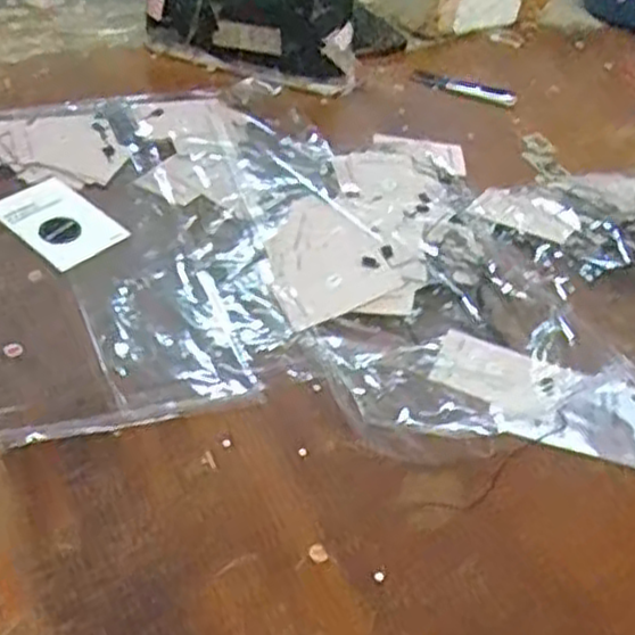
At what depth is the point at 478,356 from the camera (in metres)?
0.546

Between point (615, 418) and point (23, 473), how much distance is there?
1.158 feet

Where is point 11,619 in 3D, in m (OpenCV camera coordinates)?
(-0.141, 0.140, 0.391)

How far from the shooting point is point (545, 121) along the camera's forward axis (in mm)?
820

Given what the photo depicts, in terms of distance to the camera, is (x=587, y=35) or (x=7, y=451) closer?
(x=7, y=451)

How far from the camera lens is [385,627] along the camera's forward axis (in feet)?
1.380

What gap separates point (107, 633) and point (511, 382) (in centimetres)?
28.0

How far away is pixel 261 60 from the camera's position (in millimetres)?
788

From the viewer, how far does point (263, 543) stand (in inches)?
17.53

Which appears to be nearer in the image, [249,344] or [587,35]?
[249,344]

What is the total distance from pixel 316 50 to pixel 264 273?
0.946 ft

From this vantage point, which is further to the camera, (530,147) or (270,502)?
(530,147)

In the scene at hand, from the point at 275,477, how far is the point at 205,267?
178 millimetres

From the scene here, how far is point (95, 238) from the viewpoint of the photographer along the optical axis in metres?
0.598

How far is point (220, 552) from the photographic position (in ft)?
1.433

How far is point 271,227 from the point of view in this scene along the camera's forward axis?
632mm

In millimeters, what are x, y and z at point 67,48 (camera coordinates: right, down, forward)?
(-246, -265, 816)

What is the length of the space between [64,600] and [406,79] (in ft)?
2.003

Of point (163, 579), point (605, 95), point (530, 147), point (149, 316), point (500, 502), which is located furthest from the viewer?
point (605, 95)

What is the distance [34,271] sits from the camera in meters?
0.567

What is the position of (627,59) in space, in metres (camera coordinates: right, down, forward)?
(0.337, -0.281, 0.933)

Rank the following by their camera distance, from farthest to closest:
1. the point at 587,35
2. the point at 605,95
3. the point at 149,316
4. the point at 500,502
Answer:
the point at 587,35 > the point at 605,95 > the point at 149,316 > the point at 500,502
